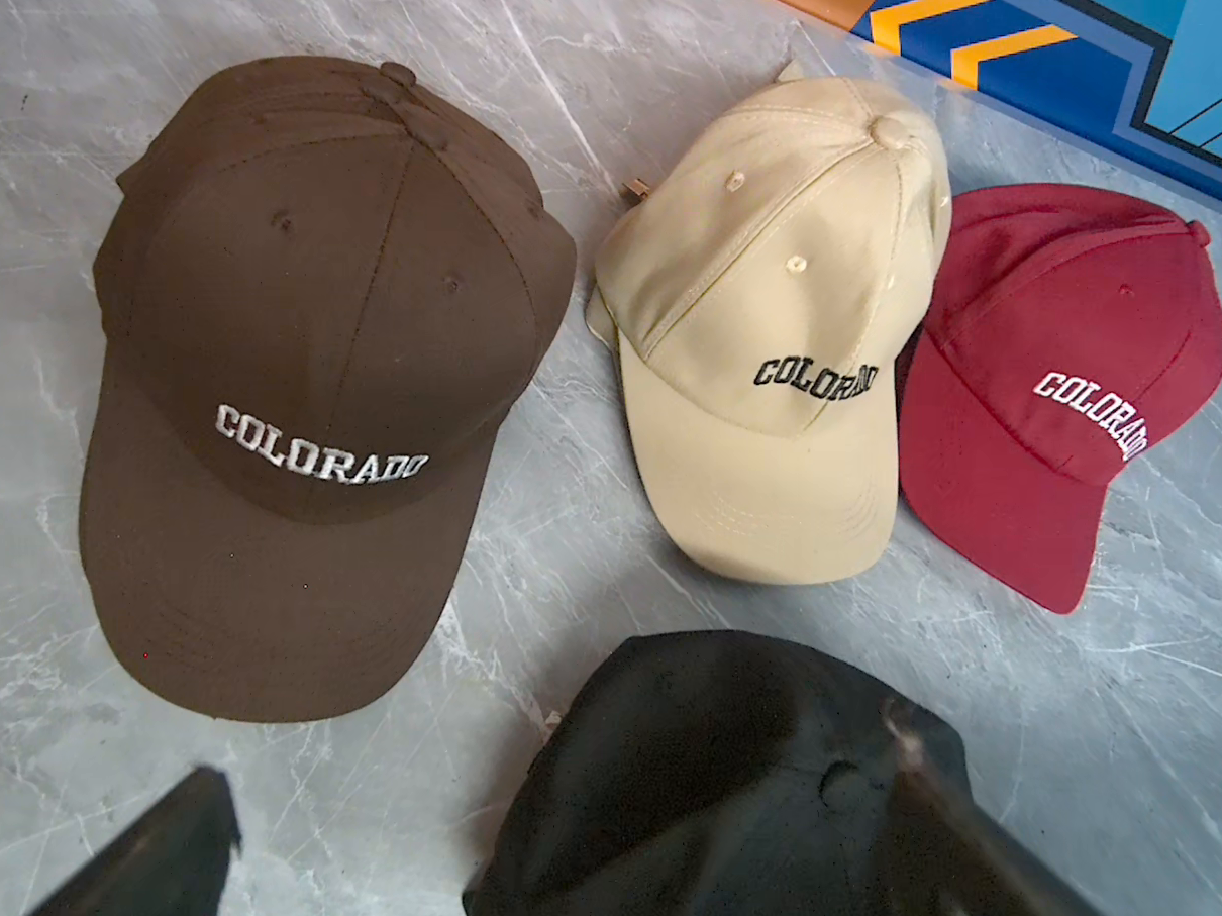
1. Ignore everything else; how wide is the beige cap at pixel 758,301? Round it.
0.17 m
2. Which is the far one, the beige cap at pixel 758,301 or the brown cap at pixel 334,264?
the beige cap
